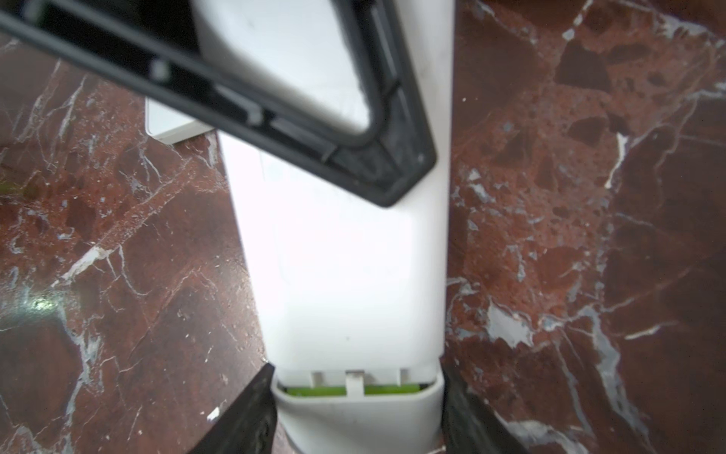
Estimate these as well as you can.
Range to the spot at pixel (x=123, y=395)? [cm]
15 cm
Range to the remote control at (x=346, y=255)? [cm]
6 cm
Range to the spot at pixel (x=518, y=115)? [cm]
14 cm
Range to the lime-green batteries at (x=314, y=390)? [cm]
8 cm
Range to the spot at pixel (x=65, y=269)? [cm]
18 cm
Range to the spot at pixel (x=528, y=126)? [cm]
13 cm
